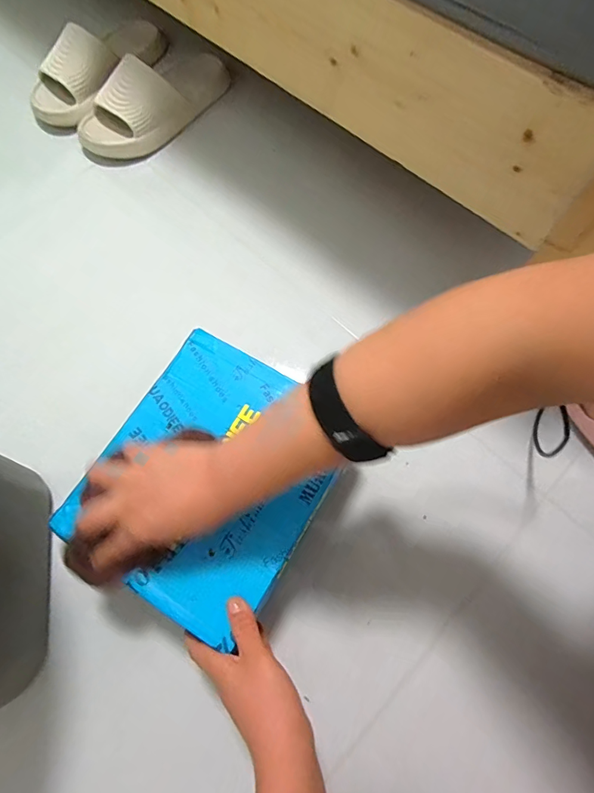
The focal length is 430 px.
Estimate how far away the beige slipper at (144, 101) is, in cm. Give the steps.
Edge pixels: (93, 155), (209, 53)
Actual size across the view: about 24.3 cm
Size in pixels = sqrt((209 - 93)^2 + (155 - 53)^2) = 154 px
Depth = focal length * actual size / size in pixels = 430 * 24.3 / 154 = 67.9 cm
